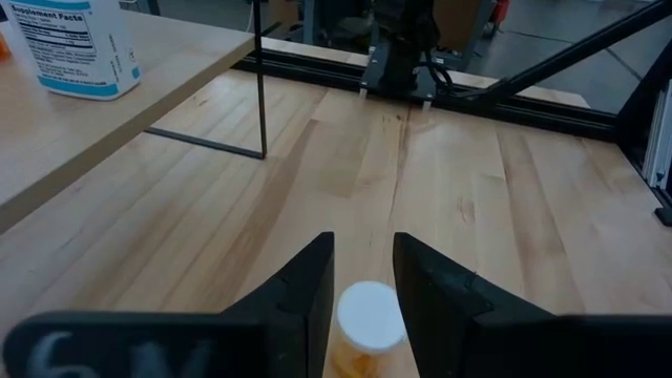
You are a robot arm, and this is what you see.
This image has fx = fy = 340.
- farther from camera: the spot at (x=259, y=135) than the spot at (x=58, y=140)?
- yes
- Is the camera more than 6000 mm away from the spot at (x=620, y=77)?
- no
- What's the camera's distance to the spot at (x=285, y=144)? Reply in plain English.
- Maybe 449 mm.
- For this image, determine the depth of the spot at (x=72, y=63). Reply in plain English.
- 194 mm, roughly.
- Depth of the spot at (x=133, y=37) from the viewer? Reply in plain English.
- Approximately 289 mm.
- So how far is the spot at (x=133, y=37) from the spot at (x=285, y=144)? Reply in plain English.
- Roughly 204 mm in a straight line.
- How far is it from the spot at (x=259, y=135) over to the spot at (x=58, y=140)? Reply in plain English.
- It's about 290 mm.
